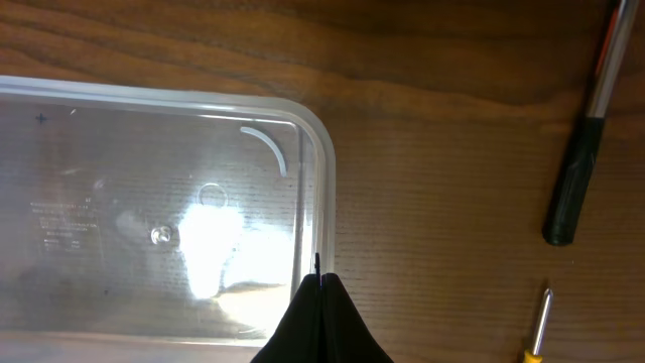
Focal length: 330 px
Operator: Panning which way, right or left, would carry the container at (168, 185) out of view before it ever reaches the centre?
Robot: Right
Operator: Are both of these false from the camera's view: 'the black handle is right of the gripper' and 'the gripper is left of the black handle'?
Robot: No
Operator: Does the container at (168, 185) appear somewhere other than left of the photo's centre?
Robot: No
